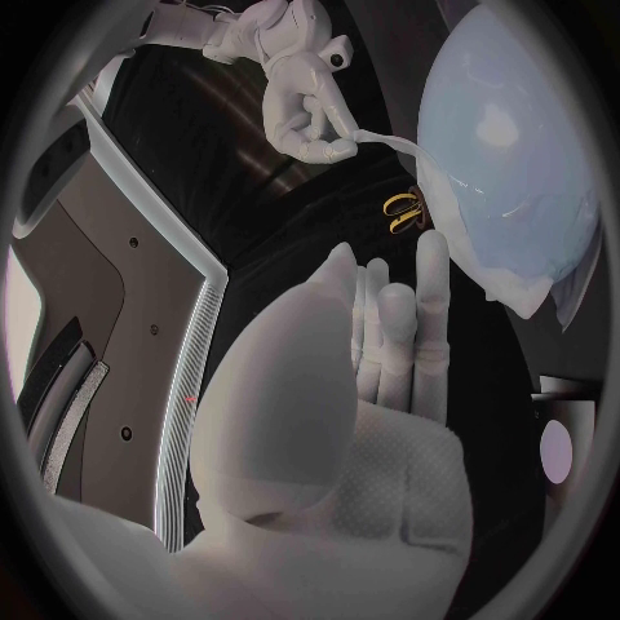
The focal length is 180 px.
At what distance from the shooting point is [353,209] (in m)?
0.998

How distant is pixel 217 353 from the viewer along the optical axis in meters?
1.265

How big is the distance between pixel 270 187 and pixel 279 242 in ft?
1.137

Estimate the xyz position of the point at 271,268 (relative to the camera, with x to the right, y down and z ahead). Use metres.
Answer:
(-0.305, -0.255, 1.277)

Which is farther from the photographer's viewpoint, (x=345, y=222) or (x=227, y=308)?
(x=227, y=308)

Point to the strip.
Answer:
[399,144]

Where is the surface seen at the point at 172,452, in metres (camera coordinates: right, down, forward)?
(-1.016, 0.827, 0.867)

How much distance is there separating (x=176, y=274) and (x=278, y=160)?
3.441 ft

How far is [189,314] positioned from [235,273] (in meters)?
0.558

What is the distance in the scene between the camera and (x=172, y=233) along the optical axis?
112.2 centimetres

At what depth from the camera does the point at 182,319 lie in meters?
1.163

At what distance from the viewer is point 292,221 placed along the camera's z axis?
1.310m

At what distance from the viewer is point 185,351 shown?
3.728 ft

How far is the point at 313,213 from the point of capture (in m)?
1.220

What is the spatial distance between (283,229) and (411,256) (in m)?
1.002

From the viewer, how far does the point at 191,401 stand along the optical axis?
110.6cm
